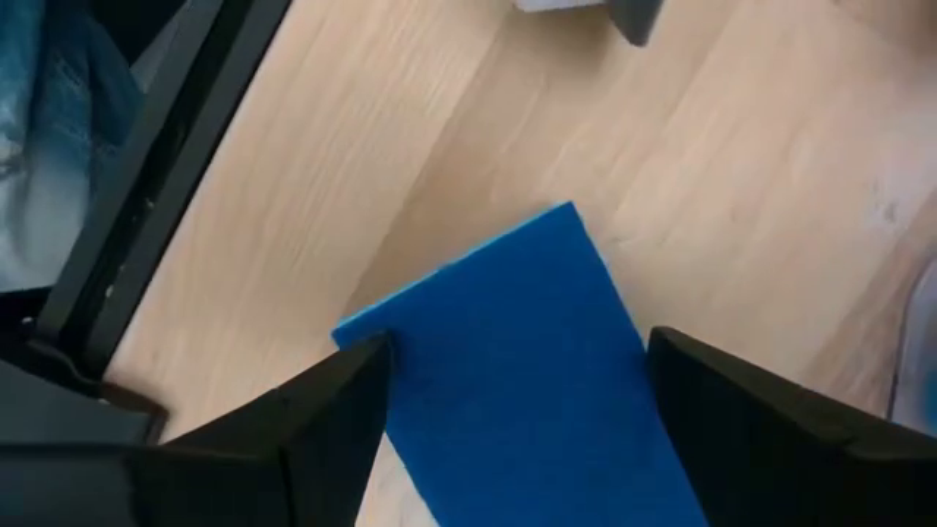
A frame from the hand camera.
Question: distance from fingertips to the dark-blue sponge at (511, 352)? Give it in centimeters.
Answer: 0.8 centimetres

